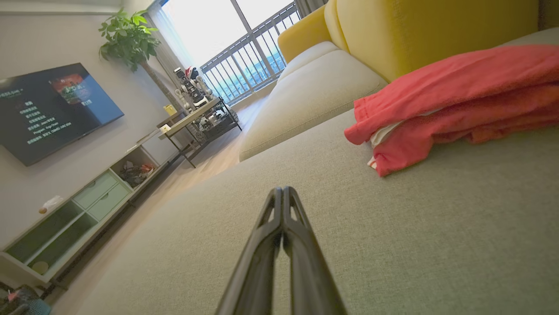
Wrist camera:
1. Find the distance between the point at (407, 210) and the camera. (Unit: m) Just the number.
0.205
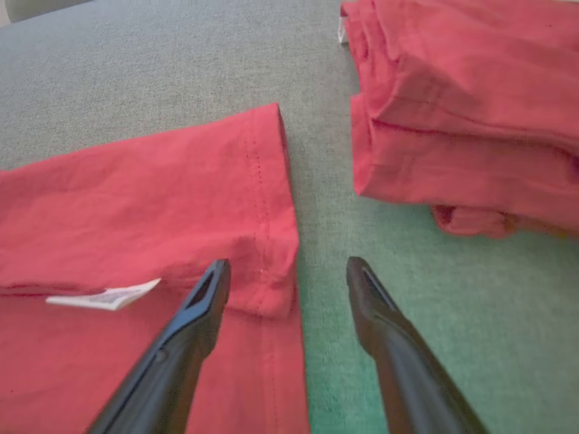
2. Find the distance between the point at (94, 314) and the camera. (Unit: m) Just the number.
0.136
